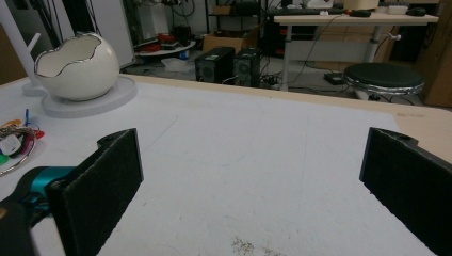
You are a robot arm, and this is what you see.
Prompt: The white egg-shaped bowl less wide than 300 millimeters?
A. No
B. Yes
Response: B. Yes

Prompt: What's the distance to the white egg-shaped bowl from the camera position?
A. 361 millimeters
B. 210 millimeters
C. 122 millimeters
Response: A. 361 millimeters

